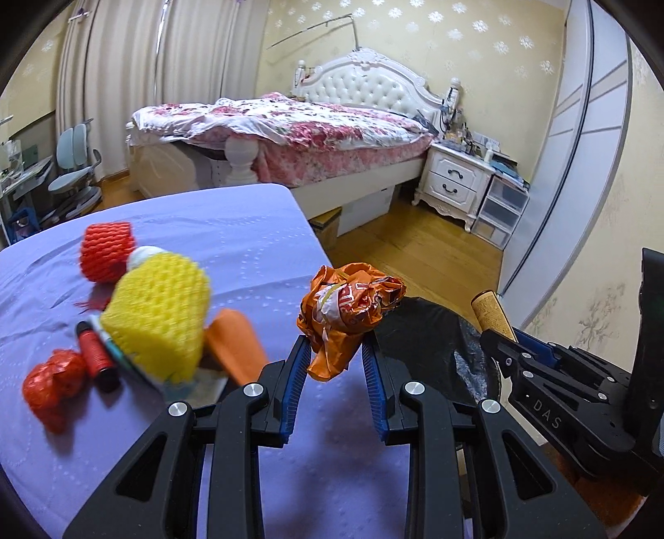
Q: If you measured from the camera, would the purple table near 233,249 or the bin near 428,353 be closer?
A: purple table
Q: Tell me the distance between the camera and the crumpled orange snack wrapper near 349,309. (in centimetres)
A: 9.9
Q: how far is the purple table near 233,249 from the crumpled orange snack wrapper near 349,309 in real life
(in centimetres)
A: 20.0
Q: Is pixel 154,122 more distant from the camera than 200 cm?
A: no
